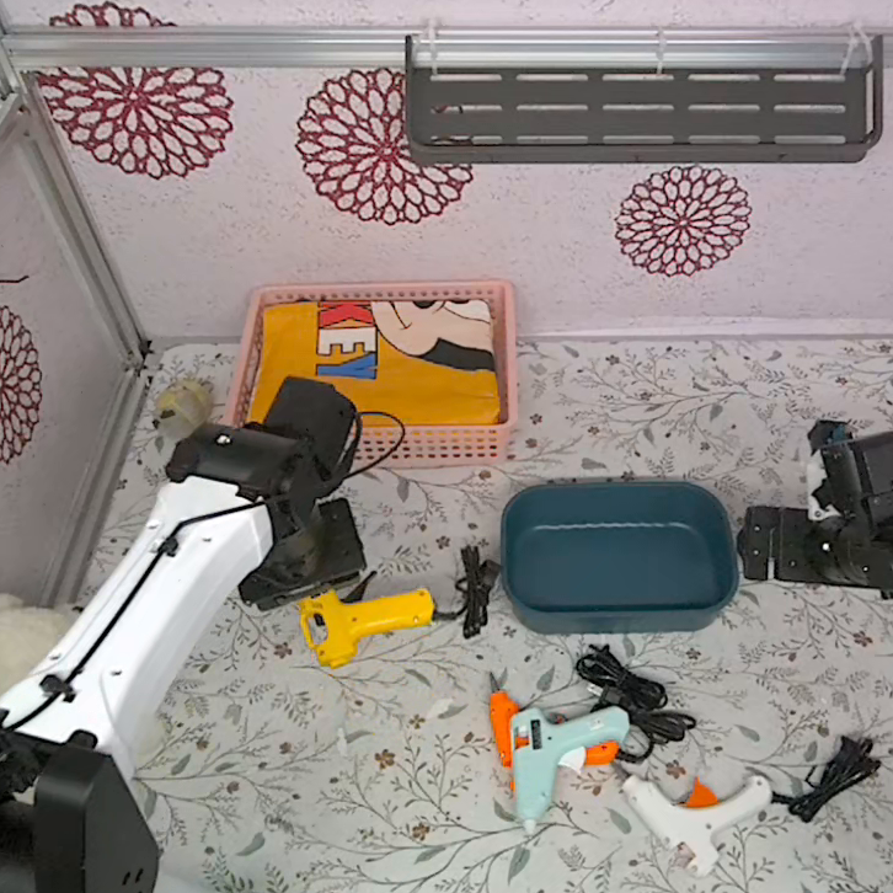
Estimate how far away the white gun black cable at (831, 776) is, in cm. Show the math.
True size ≈ 10.6 cm
Opposite edges: (789, 808), (873, 743)
Size in pixels = √((873 − 789)² + (808 − 743)²) = 106 px
Focal length ≈ 920 px
Distance = focal length × true size ÷ size in pixels = 920 × 10.6 ÷ 106 = 92.0 cm
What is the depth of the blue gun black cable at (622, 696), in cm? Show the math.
True size ≈ 11.6 cm
Opposite edges: (584, 650), (661, 742)
Size in pixels = √((661 − 584)² + (742 − 650)²) = 120 px
Distance = focal length × true size ÷ size in pixels = 920 × 11.6 ÷ 120 = 88.9 cm
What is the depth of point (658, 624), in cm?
97.0
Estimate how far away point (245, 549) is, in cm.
55.5
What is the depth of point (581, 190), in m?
1.11
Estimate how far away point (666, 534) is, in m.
1.04
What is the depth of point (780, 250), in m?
1.19
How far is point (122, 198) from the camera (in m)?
1.11
